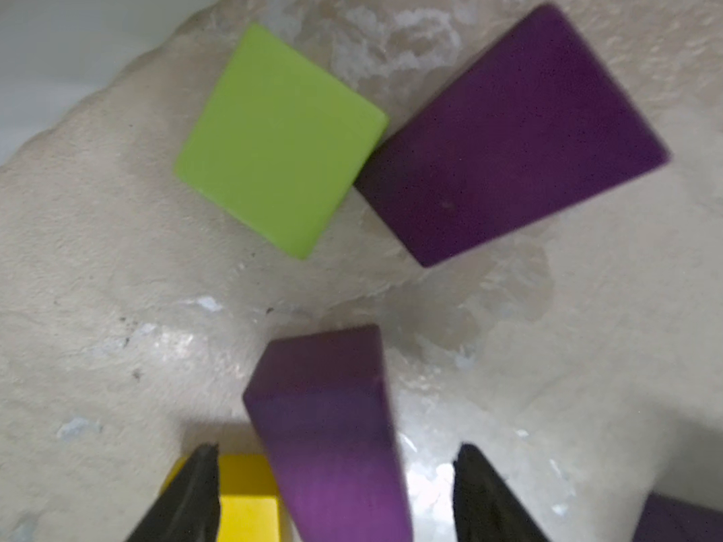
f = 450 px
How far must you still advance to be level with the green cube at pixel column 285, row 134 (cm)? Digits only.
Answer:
1.5
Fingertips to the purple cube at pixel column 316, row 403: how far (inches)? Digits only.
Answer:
0.6
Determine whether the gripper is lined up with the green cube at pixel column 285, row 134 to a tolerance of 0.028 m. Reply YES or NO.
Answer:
NO
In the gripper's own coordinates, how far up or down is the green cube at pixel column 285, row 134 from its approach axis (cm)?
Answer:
up 6.3
